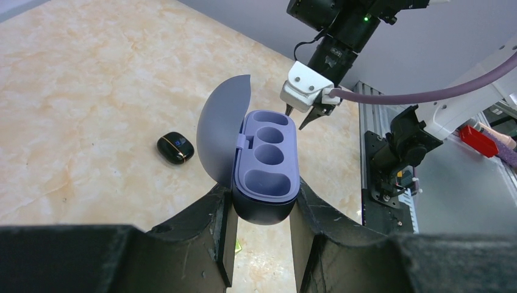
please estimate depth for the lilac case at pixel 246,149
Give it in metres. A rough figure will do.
0.12 metres.
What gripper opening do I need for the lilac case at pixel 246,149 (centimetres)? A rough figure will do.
6 centimetres.
